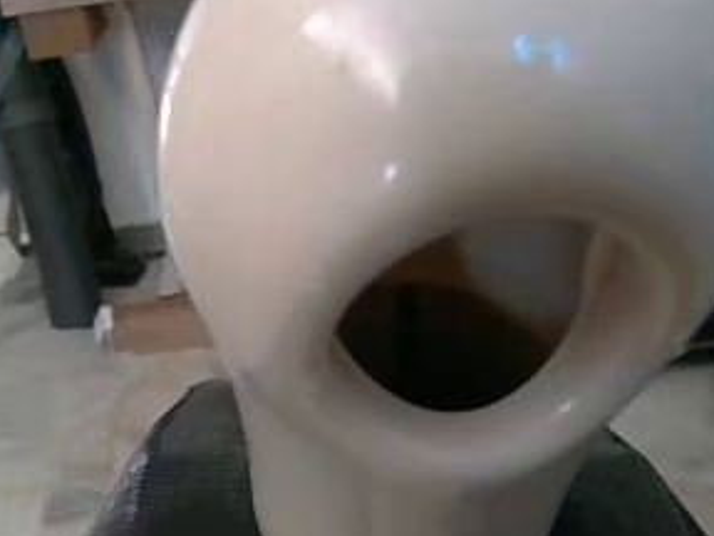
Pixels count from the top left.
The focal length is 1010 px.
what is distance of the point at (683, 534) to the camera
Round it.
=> Roughly 3 inches.
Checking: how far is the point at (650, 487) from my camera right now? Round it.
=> Roughly 3 inches.
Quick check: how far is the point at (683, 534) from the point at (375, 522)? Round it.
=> Roughly 1 inch.
